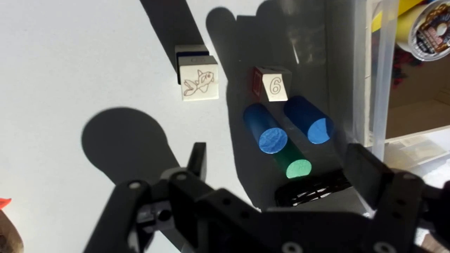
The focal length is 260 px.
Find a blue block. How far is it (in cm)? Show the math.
Pixel: (273, 140)
Edge pixels: (253, 137), (275, 119)
Size in pixels = √((275 - 253)² + (137 - 119)²) = 28 px
True size ≈ 2.7 cm
Depth = focal length · true size / size in pixels = 260 · 2.7 / 28 = 25.1 cm
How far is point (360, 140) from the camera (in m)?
0.247
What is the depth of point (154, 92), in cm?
26.2
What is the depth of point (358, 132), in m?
0.246
